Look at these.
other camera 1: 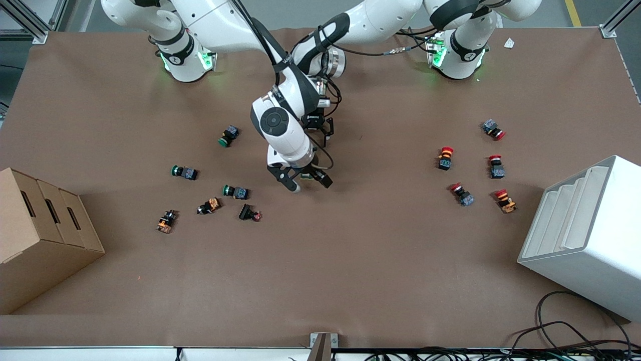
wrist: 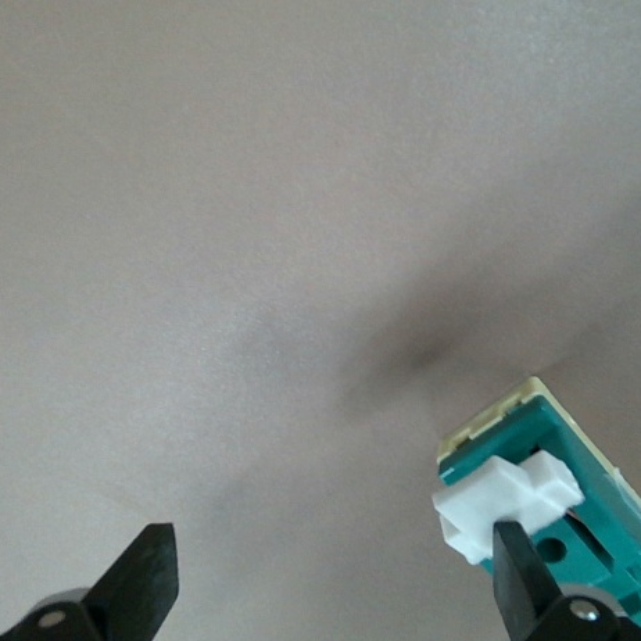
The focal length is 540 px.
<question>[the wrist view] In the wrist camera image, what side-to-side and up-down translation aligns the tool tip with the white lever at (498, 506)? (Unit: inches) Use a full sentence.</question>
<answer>Pointing the fingers straight at the white lever at (498, 506) calls for a shift of 1.8 inches right and 0.5 inches up.</answer>
